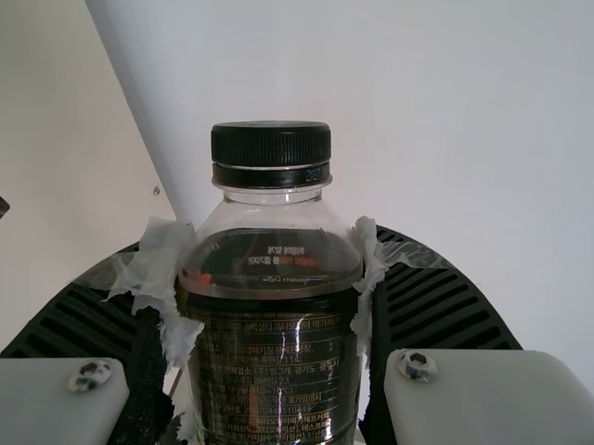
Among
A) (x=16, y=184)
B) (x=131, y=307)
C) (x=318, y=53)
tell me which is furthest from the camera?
(x=318, y=53)

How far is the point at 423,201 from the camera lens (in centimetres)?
53.3

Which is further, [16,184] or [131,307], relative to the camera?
[16,184]

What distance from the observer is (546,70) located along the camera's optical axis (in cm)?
37.9

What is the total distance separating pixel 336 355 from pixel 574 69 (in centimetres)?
43.8

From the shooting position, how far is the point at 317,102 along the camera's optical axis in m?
0.436

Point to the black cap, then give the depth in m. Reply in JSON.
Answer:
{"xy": [271, 145], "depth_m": 0.098}

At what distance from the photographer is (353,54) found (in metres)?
0.382

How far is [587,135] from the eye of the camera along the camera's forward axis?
17.28 inches

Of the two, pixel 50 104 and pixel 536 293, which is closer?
pixel 50 104

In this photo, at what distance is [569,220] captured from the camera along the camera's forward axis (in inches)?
20.85

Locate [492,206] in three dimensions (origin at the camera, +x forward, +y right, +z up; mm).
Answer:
(524, 285, 15)

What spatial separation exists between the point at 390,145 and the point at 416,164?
5.0 cm

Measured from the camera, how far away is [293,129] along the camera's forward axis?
9.8 centimetres

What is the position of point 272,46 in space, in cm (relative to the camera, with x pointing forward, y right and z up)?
(38.7, -2.7, 18.3)

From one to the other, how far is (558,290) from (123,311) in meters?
0.744

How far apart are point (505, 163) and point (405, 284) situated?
460mm

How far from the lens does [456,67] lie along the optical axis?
38.1 cm
